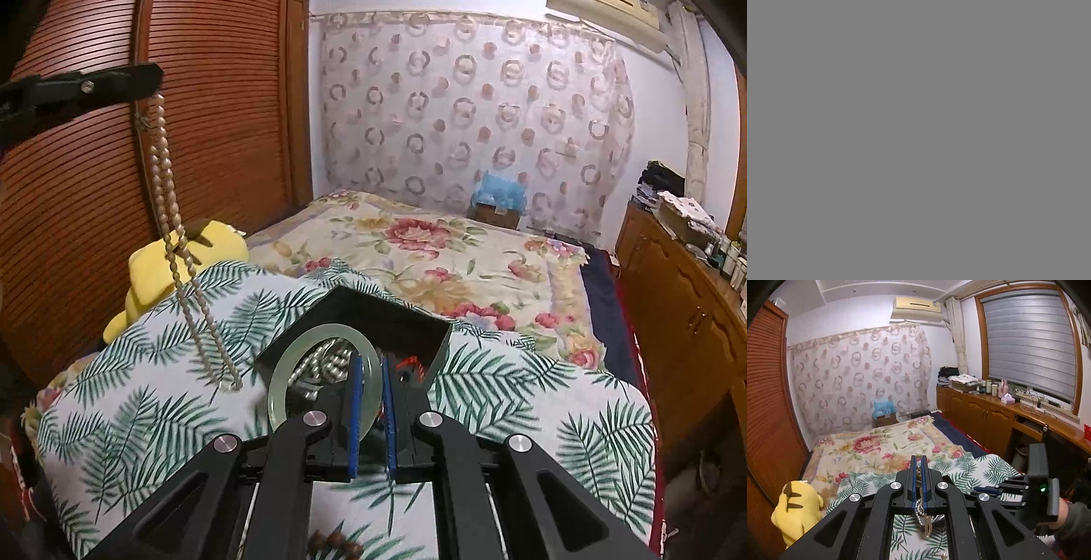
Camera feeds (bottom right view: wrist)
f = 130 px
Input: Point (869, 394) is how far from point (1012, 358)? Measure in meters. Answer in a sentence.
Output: I'd say 2.17 m.
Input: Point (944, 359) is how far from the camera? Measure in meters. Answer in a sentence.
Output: It's roughly 2.19 m from the lens.
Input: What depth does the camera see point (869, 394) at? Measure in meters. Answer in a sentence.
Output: I'd say 1.93 m.
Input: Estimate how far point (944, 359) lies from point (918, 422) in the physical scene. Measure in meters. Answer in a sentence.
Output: The distance is about 1.45 m.
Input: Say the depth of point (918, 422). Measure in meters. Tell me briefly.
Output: Approximately 1.49 m.
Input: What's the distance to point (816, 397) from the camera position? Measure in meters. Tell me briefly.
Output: 1.54 m from the camera.
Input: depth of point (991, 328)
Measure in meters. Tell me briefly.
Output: About 1.34 m.
